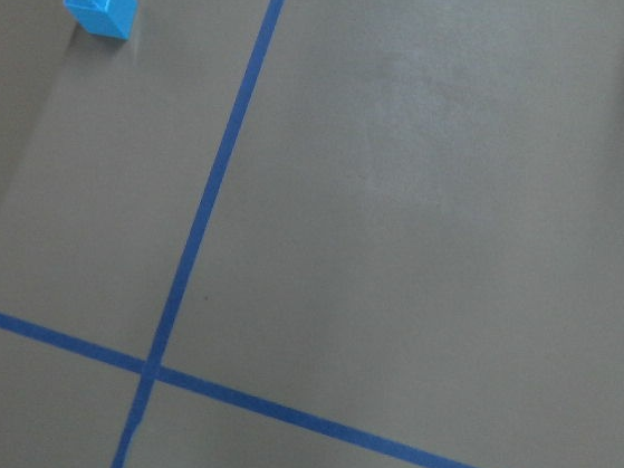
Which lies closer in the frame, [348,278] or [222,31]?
[348,278]

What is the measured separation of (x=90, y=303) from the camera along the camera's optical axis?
356 millimetres

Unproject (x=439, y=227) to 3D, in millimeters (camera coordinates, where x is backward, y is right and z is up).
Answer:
(-358, 88, 5)

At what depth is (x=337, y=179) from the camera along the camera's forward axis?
1.196 ft

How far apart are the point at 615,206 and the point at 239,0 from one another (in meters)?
0.306

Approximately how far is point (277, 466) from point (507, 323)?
0.594 feet

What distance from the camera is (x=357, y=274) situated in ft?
1.164

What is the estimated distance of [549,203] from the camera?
0.358 meters

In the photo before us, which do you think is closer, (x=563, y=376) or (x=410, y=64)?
(x=563, y=376)

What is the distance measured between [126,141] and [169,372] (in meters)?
0.166

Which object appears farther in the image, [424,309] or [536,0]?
[536,0]

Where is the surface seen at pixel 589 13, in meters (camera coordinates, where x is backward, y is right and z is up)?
(-0.377, 0.202, 0.160)

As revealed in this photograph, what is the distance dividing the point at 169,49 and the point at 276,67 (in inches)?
3.16

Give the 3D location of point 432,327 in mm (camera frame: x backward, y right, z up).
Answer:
(-348, 82, -64)

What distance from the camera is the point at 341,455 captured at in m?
0.338

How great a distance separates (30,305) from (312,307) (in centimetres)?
19.5

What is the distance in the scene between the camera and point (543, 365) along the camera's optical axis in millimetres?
343

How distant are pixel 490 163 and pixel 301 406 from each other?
0.695 feet

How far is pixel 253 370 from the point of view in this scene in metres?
0.347

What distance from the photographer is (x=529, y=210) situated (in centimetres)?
35.8

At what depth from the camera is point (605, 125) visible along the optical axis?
1.197ft
